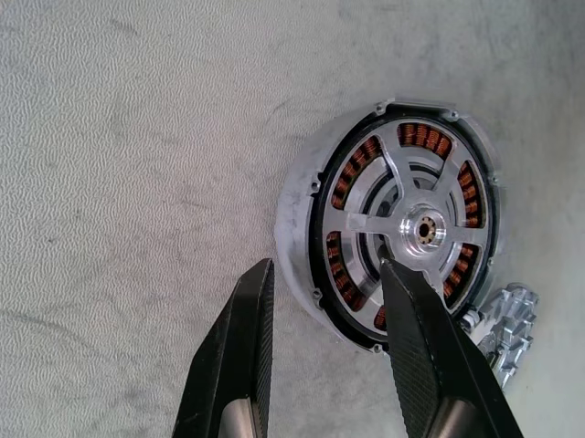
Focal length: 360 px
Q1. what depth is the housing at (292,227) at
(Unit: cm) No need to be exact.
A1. Around 11 cm.

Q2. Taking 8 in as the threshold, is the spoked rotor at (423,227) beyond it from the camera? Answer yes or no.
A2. no

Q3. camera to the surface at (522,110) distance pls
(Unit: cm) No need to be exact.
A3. The camera is 20 cm from the surface at (522,110).

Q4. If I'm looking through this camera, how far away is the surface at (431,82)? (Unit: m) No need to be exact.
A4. 0.17 m, roughly.

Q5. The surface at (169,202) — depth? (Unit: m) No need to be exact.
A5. Its depth is about 0.12 m.

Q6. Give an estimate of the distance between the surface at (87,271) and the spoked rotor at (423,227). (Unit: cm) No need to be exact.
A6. Close to 11 cm.

